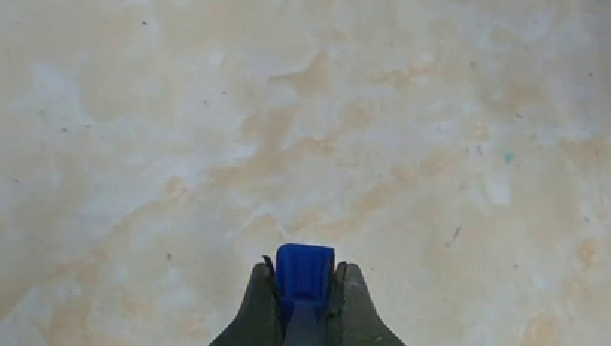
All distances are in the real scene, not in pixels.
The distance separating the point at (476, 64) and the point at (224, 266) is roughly 146 mm.
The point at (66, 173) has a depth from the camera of 223 mm.
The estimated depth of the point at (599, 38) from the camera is 321 mm.
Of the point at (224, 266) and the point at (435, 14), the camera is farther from the point at (435, 14).
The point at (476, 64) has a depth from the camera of 292 mm.
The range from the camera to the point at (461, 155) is 281 mm.
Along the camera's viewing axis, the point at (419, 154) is 274 mm out.
